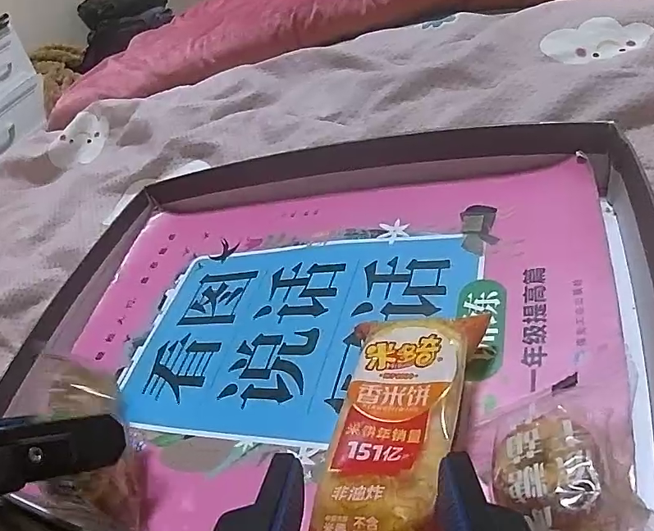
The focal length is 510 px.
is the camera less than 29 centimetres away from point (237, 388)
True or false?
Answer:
true
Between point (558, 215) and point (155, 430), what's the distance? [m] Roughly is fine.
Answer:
Best guess: 0.21 metres.
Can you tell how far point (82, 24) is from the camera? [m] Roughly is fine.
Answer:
It's roughly 1.98 metres from the lens.
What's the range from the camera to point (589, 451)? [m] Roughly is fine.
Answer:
Looks like 0.10 metres.
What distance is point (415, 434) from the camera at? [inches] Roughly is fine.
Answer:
It's roughly 5 inches from the lens.
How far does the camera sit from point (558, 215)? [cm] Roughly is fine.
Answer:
It's about 22 centimetres away.
